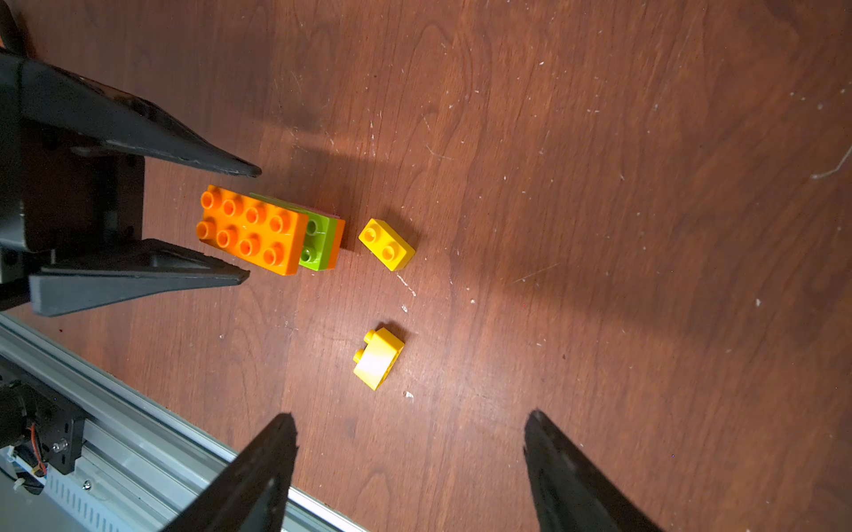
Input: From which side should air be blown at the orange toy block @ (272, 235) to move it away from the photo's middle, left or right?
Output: Right
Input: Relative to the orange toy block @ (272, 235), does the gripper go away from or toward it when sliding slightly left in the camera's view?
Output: Toward
